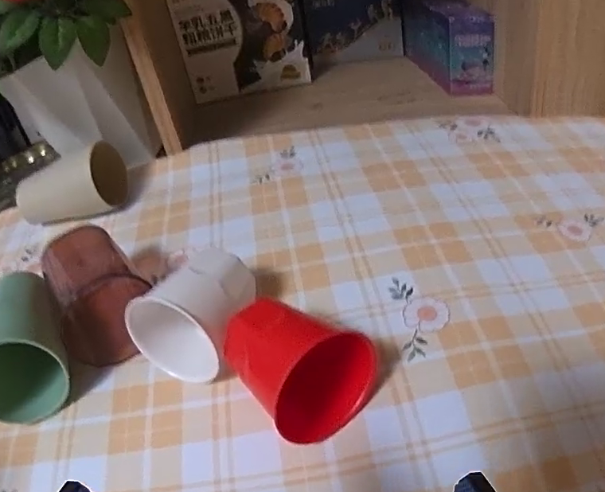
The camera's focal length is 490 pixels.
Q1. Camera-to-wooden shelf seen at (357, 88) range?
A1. 65.5 centimetres.

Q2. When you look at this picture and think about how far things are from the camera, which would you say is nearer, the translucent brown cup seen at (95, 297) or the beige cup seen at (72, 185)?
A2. The translucent brown cup.

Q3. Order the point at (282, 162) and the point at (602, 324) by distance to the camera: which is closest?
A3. The point at (602, 324).

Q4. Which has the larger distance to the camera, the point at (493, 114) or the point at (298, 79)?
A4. The point at (298, 79).

